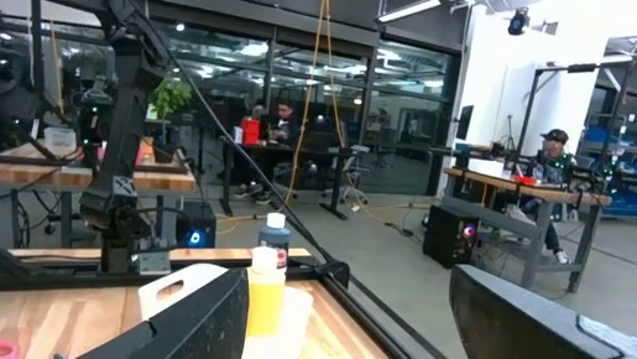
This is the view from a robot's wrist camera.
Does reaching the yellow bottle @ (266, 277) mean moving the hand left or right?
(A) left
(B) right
(A) left
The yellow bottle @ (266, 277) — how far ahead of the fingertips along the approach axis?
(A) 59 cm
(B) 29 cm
(B) 29 cm
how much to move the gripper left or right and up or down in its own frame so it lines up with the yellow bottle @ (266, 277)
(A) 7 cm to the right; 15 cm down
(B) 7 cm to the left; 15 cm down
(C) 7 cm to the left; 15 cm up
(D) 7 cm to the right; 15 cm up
(B) 7 cm to the left; 15 cm down
